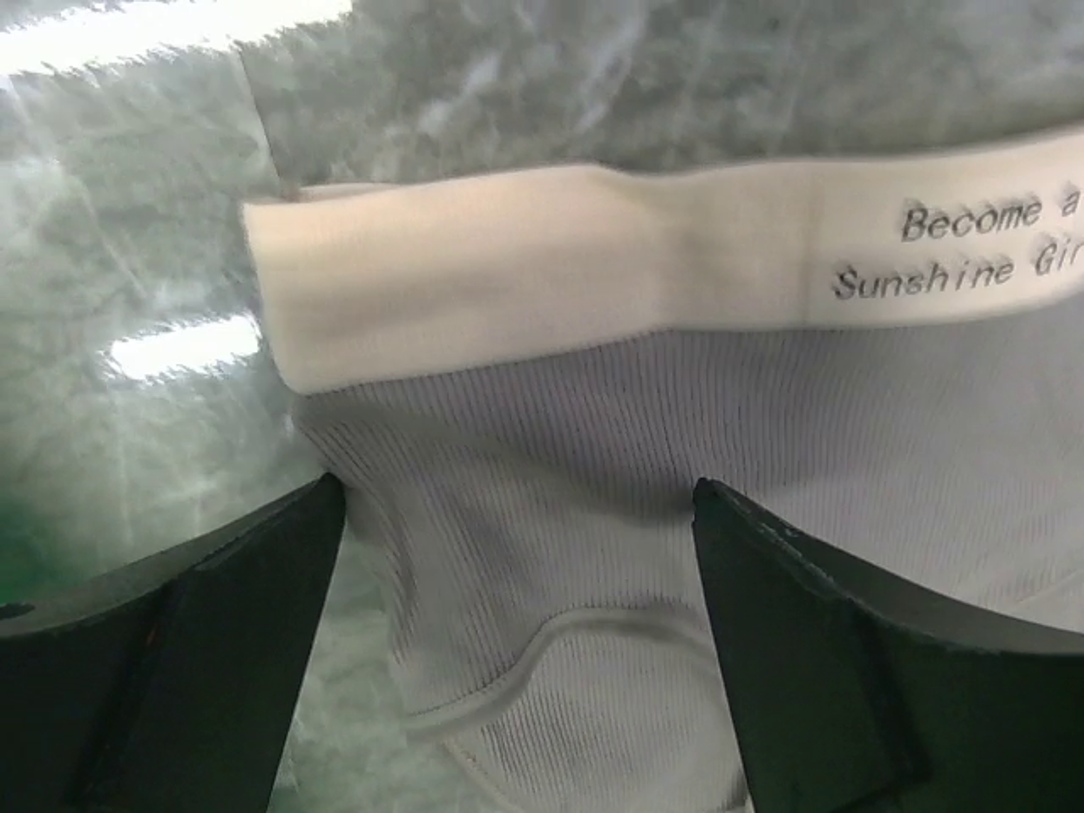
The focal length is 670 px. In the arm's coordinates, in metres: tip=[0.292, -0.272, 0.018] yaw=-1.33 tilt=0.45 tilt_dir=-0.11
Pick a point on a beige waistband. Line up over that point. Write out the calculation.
Beige waistband: pixel (468, 271)
Spot straight below the gripper: (511, 479)
Gap right in the image ≈ -0.008 m
Gap up in the image ≈ 0.049 m
Image right, in the arm's axes = (cos(yaw), sin(yaw)) = (cos(-1.33), sin(-1.33)) = (0.238, -0.971)
Image up, in the arm's axes = (-sin(yaw), cos(yaw)) = (0.971, 0.238)
Move = gap right * image right + gap up * image up = -0.008 * (0.238, -0.971) + 0.049 * (0.971, 0.238) = (0.046, 0.019) m
Target = tip + move = (0.292, -0.272) + (0.046, 0.019) = (0.338, -0.253) m
Length of the move = sqrt(0.046^2 + 0.019^2) = 0.050 m
Lined up before moving (within 0.02 m)? 0.050 >= 0.02, so no
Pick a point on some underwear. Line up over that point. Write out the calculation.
Underwear: pixel (520, 356)
Spot straight below the gripper: (511, 479)
Gap right in the image ≈ 0.003 m
Gap up in the image ≈ 0.031 m
Image right, in the arm's axes = (cos(yaw), sin(yaw)) = (cos(-1.33), sin(-1.33)) = (0.238, -0.971)
Image up, in the arm's axes = (-sin(yaw), cos(yaw)) = (0.971, 0.238)
Move = gap right * image right + gap up * image up = 0.003 * (0.238, -0.971) + 0.031 * (0.971, 0.238) = (0.031, 0.004) m
Target = tip + move = (0.292, -0.272) + (0.031, 0.004) = (0.323, -0.268) m
Length of the move = sqrt(0.031^2 + 0.004^2) = 0.031 m
Lined up before moving (within 0.02 m)? 0.031 >= 0.02, so no
